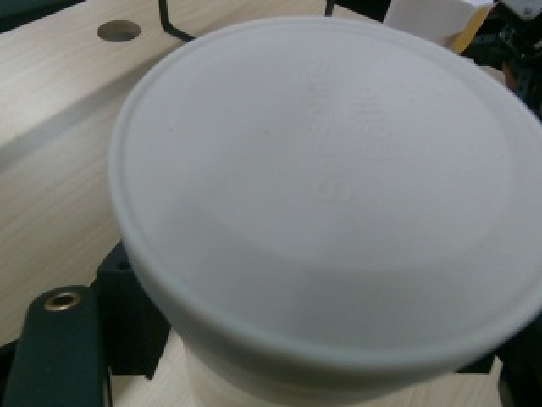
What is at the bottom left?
It is a dark gripper part with a metal-ringed hole.
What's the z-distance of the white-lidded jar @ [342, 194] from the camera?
It's roughly 0.069 meters from the lens.
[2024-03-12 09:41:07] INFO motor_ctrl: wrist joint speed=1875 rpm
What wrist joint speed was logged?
1875 rpm
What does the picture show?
A close-up of a round, whitish lid on a container, above a light wood-grain surface with dark gripper parts at the edges.
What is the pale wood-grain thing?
A table or counter surface
